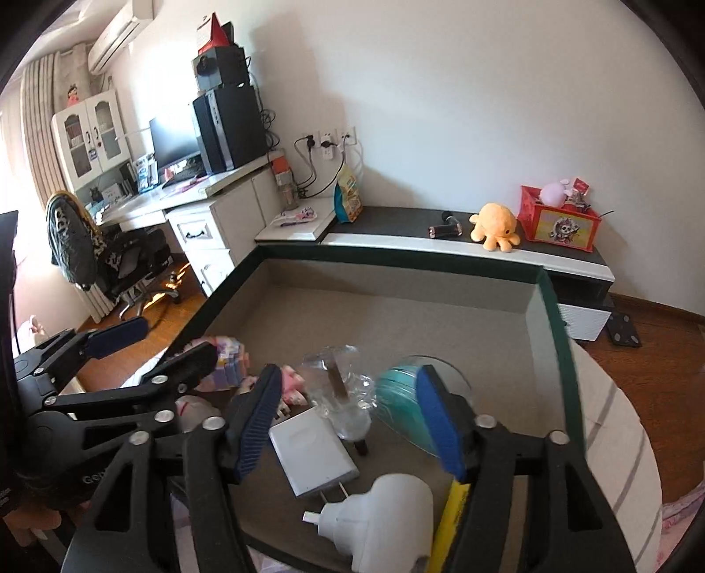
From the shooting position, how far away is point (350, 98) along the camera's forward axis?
0.908 meters

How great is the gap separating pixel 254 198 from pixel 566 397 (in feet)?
3.838

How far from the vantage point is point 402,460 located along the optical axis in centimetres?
14.7

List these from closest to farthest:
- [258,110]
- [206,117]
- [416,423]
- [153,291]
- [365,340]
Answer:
[416,423] < [365,340] < [206,117] < [258,110] < [153,291]

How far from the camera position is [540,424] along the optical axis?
0.446ft

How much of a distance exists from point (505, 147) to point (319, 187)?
86.8 centimetres

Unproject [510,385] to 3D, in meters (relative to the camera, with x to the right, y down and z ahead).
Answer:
(0.122, 0.062, 0.171)

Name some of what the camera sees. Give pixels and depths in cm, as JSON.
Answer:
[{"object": "teal disc", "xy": [397, 406], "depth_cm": 13.7}, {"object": "white plug", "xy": [384, 525], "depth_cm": 8.6}, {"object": "yellow marker", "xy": [447, 525], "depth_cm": 9.7}, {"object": "white charger", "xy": [313, 450], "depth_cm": 14.0}]

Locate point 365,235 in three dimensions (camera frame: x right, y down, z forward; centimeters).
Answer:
(6.8, -25.2, 101.1)

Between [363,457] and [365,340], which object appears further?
[365,340]

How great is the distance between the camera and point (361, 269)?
0.821ft

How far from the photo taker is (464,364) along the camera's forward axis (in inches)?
7.59

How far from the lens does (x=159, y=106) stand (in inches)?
43.19

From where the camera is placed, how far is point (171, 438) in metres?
0.062

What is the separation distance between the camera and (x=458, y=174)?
3.258 ft

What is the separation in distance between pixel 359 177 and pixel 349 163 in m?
0.080

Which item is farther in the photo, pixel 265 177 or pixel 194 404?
pixel 265 177

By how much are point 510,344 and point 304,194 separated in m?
1.260
